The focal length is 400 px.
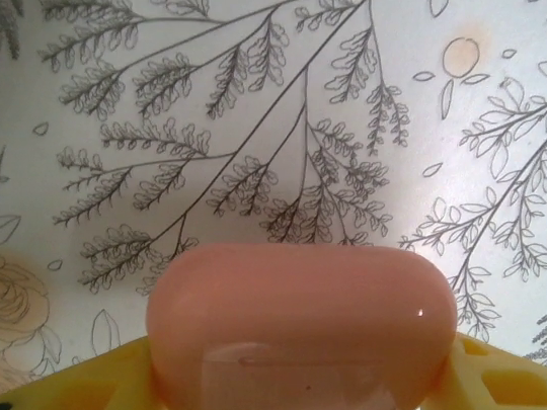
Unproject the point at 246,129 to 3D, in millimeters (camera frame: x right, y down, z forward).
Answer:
(-6, -18, 96)

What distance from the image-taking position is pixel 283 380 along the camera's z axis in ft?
0.223

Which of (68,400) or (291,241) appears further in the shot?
(291,241)

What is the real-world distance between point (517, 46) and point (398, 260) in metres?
0.062

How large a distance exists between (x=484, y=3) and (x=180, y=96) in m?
0.072

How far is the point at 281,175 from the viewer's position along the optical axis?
100 mm

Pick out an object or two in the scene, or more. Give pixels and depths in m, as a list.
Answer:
- charging case (302, 337): 0.065 m

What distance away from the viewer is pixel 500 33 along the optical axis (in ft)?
0.291

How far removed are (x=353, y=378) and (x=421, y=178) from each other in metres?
0.055

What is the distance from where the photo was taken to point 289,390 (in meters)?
0.069

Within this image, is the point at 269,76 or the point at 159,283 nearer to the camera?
the point at 159,283

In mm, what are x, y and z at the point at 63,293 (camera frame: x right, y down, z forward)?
(-59, 25, 111)

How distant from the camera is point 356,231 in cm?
10.6

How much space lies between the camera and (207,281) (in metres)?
0.065

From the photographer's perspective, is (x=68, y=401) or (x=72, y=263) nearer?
(x=68, y=401)

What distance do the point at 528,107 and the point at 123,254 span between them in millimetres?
111

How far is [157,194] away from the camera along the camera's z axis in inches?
4.01

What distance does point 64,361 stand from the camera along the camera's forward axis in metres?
0.120
